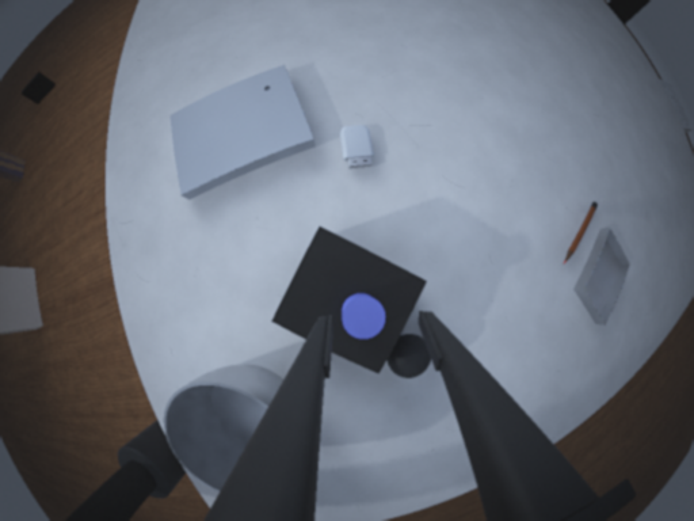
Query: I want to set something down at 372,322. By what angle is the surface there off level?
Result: 0°
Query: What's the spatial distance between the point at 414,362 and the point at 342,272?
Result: 9.5 cm
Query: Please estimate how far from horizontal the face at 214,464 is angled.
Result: 86°
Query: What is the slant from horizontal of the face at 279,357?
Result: 0°
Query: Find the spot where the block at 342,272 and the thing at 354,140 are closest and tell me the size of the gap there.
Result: 6.9 cm
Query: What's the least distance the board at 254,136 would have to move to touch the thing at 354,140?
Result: 2.5 cm
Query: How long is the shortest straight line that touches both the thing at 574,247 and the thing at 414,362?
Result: 19.4 cm
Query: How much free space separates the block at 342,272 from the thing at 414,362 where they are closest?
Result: 0.8 cm
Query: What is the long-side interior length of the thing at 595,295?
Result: 10.2 cm
